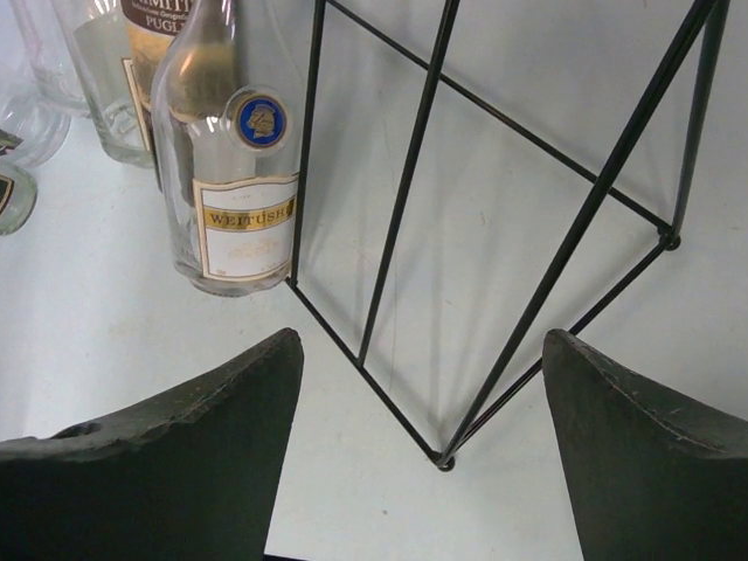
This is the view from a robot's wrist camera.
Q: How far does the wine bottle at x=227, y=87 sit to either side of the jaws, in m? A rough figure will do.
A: Close to 0.10 metres left.
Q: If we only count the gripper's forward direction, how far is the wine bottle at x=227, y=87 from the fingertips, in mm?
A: The wine bottle at x=227, y=87 is 163 millimetres ahead.
